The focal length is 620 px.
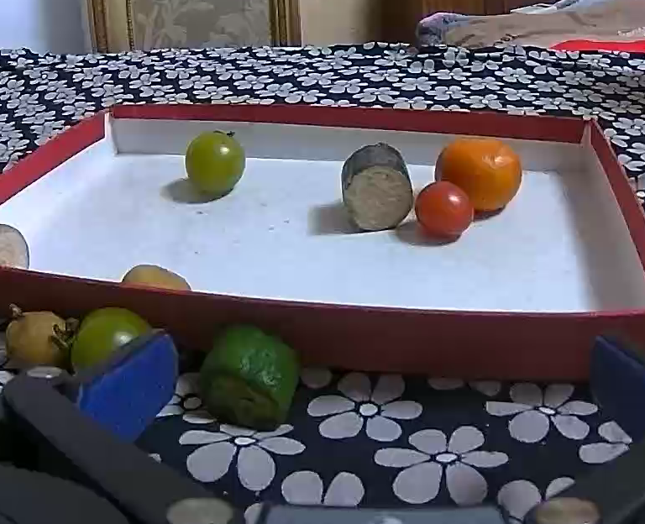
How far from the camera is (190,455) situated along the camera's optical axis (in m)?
0.184

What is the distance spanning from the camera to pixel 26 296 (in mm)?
235

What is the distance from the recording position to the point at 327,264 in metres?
0.285

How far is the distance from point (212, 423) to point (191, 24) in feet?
3.397

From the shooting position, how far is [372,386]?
0.217 metres

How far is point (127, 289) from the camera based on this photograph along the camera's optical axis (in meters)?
0.219

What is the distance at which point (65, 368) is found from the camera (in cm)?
22.5

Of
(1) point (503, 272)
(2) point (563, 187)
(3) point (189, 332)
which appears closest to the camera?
(3) point (189, 332)

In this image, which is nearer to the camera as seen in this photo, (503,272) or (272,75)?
(503,272)

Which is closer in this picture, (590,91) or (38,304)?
(38,304)

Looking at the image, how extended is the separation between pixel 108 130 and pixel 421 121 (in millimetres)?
208

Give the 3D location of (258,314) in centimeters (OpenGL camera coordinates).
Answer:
(-2.2, -1.8, -21.2)

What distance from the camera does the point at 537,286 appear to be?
25.9 centimetres

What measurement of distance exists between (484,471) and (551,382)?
0.050m

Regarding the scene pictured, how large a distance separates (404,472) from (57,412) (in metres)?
0.124

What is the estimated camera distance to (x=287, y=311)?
0.208 metres

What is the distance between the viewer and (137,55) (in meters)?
0.732

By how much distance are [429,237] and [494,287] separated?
0.050m

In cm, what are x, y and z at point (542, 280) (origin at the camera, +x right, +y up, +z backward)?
(9.6, -0.9, -26.3)

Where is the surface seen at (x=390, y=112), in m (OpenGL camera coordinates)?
(0.040, 0.089, -0.364)

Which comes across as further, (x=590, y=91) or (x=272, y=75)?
(x=272, y=75)

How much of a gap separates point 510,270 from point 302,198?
4.90 inches

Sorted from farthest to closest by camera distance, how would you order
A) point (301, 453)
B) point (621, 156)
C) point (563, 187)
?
point (621, 156)
point (563, 187)
point (301, 453)
